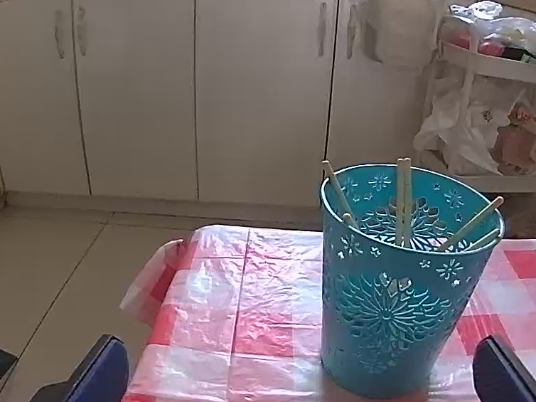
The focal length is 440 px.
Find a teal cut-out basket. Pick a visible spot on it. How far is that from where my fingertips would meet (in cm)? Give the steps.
Where the fingertips would meet: at (297, 331), depth ≈ 13.1 cm
Teal cut-out basket: at (394, 302), depth ≈ 27.4 cm
Ahead = object depth − fingertip depth = 27.4 − 13.1 = 14.3 cm
Right of the fingertips ≈ 6.2 cm
Down from the fingertips ≈ 2.0 cm
Distance = √(ahead² + right² + down²) = √(14.3² + 6.2² + 2.0²) = 15.7 cm
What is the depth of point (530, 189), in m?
0.993
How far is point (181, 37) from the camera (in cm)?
106.3
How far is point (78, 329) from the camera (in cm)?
92.0
